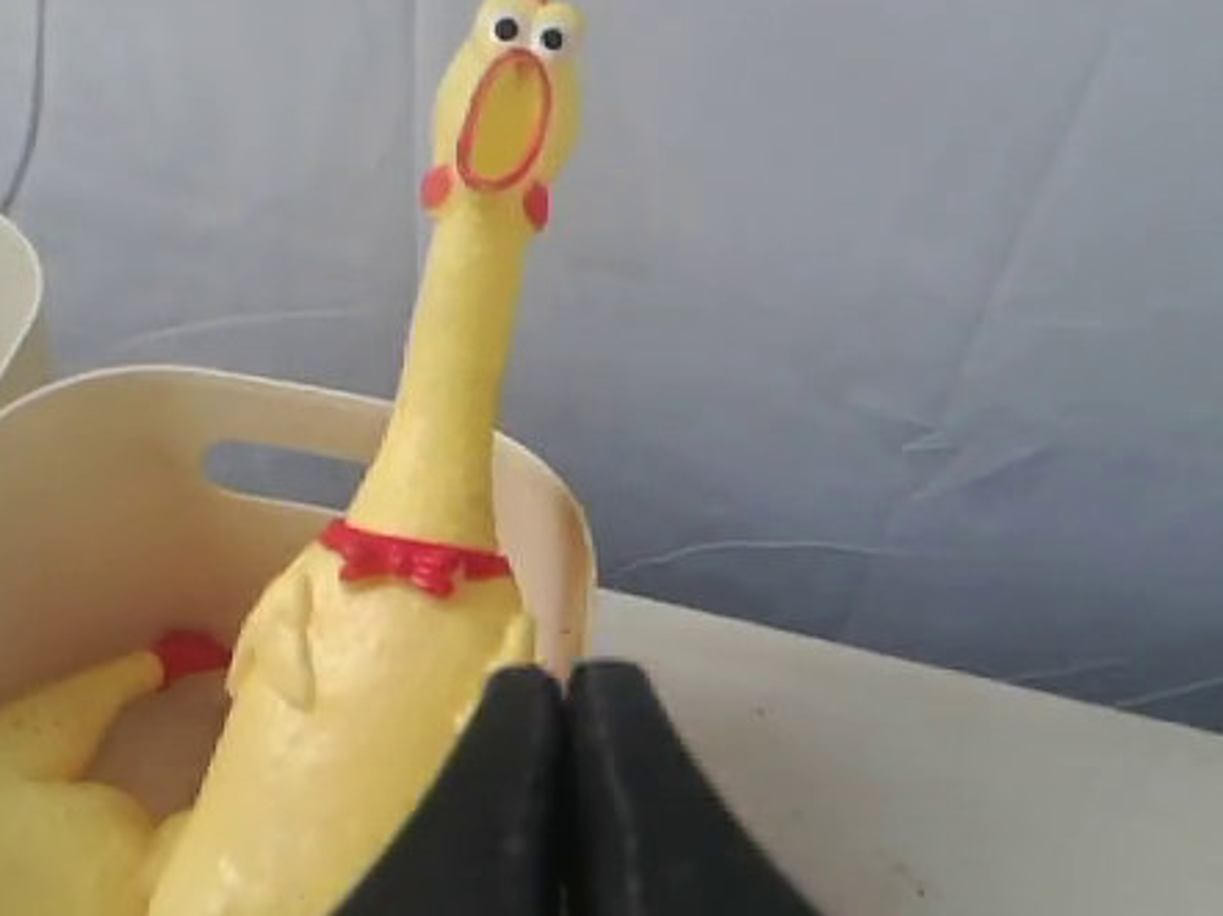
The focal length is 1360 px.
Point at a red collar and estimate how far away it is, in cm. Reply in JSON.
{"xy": [424, 565], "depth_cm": 33.0}
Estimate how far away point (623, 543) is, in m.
0.738
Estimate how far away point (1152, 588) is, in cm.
65.9
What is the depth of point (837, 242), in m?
0.561
